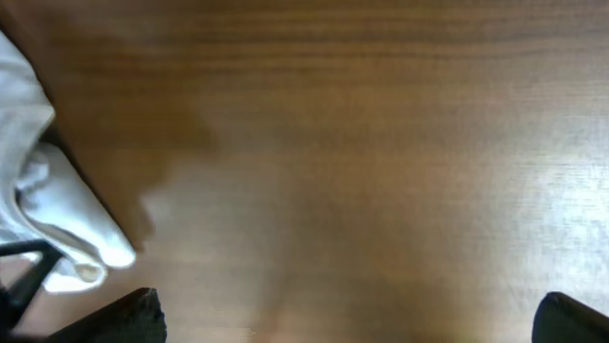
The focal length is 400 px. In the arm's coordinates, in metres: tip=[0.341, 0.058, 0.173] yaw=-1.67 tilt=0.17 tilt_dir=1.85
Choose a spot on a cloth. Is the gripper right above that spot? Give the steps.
Cloth: pixel (10, 167)
Spot straight below the gripper: (396, 85)
Gap right in the image ≈ -0.279 m
Gap up in the image ≈ -0.065 m
Image right, in the arm's axes = (cos(yaw), sin(yaw)) = (cos(-1.67), sin(-1.67)) = (-0.099, -0.995)
Image up, in the arm's axes = (-sin(yaw), cos(yaw)) = (0.995, -0.099)
Move = gap right * image right + gap up * image up = -0.279 * (-0.099, -0.995) + (-0.065) * (0.995, -0.099) = (-0.037, 0.284) m
Goal = tip + move = (0.341, 0.058) + (-0.037, 0.284) = (0.304, 0.342) m
Length of the move = sqrt((-0.037)^2 + 0.284^2) = 0.286 m
Lined up (within 0.02 m)? 0.286 >= 0.02, so no
